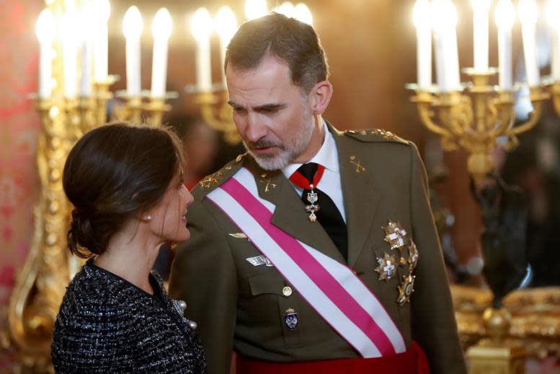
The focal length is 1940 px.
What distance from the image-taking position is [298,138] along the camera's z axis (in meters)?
4.02

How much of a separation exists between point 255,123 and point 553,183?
8.32ft

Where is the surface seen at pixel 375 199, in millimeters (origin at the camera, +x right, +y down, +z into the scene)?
(206, 27, 4195)

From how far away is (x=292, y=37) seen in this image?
4.05m

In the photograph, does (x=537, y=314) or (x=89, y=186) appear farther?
(x=537, y=314)

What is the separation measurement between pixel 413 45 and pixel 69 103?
125cm

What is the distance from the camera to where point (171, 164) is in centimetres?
351

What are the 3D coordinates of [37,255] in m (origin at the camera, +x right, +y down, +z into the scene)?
(-0.84, 0.24, 6.68)

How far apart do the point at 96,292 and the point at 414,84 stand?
9.54ft

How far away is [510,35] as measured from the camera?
240 inches

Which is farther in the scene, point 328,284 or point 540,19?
point 540,19

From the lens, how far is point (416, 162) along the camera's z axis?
436 cm

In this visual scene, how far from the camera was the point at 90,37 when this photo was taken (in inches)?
239

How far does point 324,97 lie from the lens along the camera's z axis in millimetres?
4152

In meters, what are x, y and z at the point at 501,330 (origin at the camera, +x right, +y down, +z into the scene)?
(0.66, 0.43, 5.76)

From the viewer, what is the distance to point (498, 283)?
5.84m

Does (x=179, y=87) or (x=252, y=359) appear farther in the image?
(x=179, y=87)

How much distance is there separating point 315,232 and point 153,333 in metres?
0.84

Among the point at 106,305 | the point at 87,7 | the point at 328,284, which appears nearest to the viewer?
the point at 106,305

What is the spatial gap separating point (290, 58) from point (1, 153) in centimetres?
291

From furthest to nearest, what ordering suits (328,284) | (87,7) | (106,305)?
(87,7) → (328,284) → (106,305)

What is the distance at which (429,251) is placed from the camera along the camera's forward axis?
4.27 m

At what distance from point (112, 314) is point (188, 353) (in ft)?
0.76
